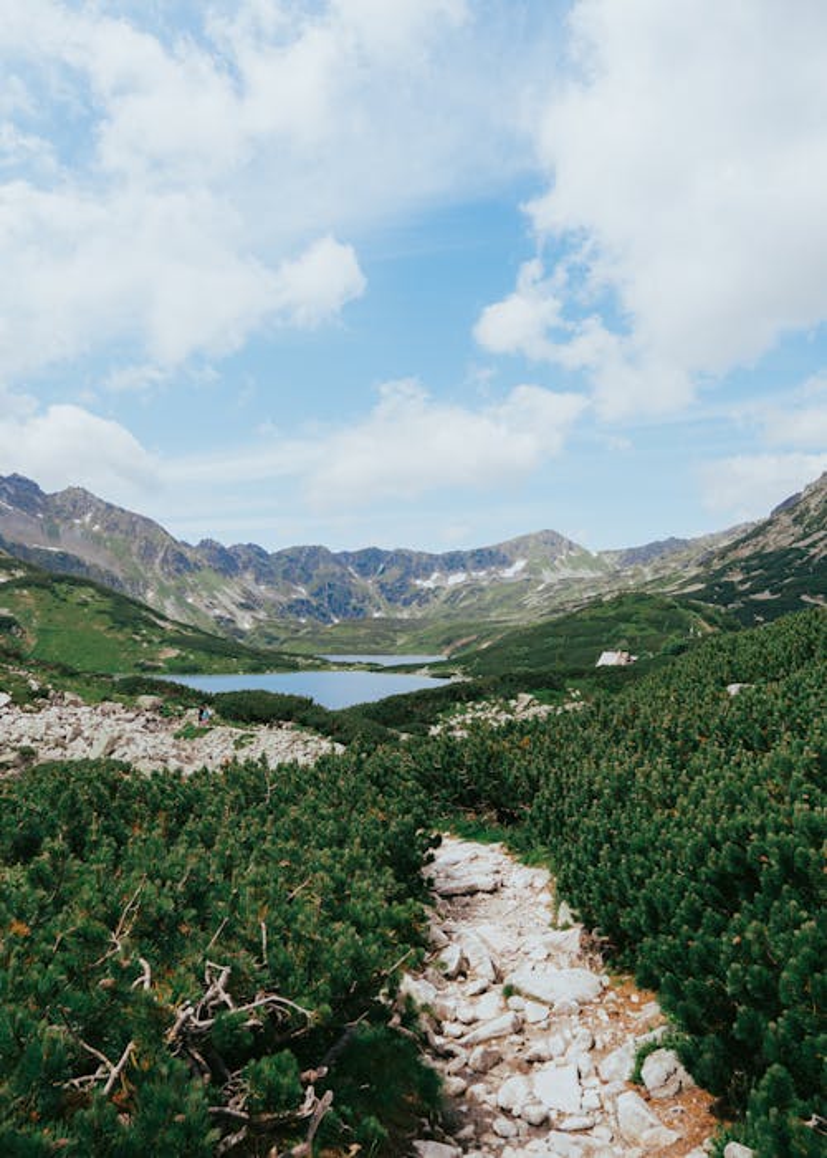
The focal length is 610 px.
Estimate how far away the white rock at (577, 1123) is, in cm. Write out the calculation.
Edges: (557, 1124), (594, 1124)
Real size ≈ 40.2 cm
Apparent size = 594 − 557 = 37 px
Depth = focal length × real size / apparent size = 610 × 40.2 / 37 = 662.8 cm
